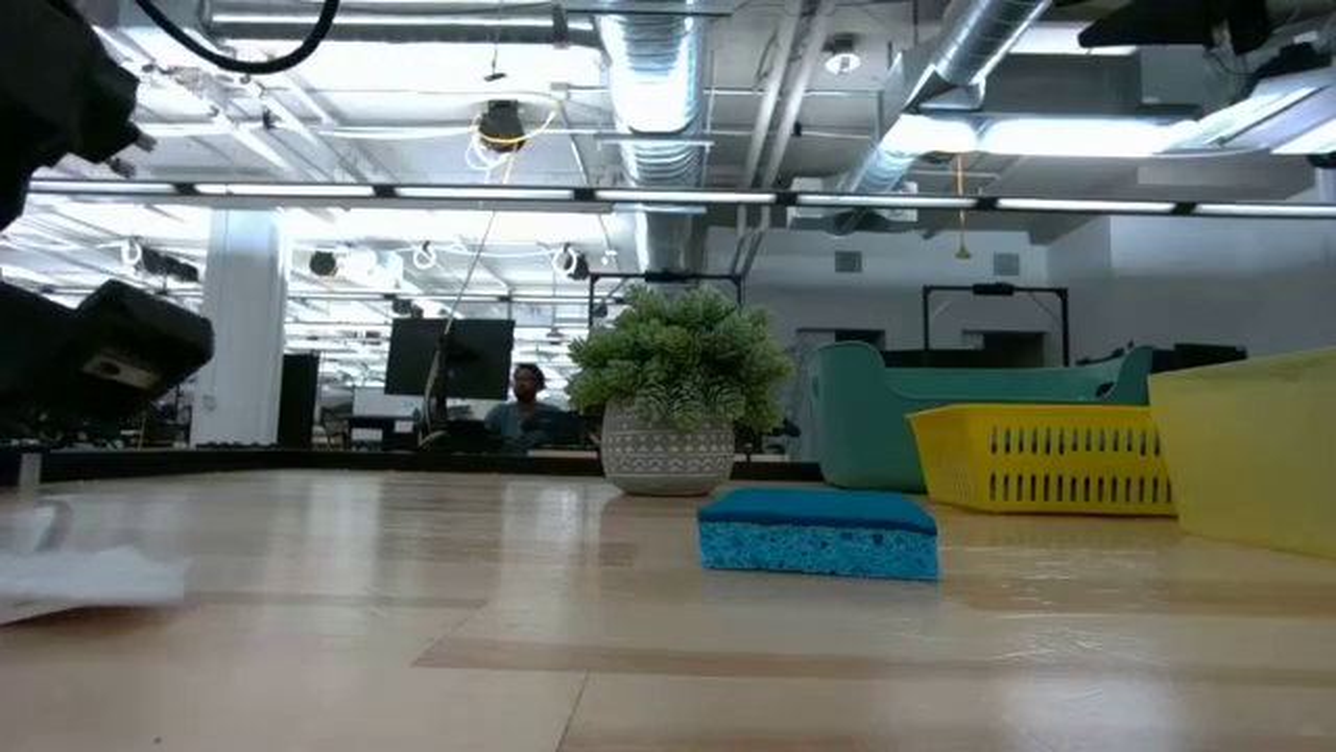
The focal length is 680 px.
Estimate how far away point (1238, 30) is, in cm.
44.4
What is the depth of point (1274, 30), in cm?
45.0
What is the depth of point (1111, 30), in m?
0.473
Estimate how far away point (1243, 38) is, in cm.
44.9
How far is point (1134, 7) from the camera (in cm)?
46.6
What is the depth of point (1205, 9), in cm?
44.1
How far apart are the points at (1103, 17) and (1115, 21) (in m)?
0.009
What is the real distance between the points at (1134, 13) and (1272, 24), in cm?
8.0
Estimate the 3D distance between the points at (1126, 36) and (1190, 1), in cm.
3.8
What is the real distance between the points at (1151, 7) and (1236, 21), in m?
0.067
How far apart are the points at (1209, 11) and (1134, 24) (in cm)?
4.1
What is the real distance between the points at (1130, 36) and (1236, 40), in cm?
6.3
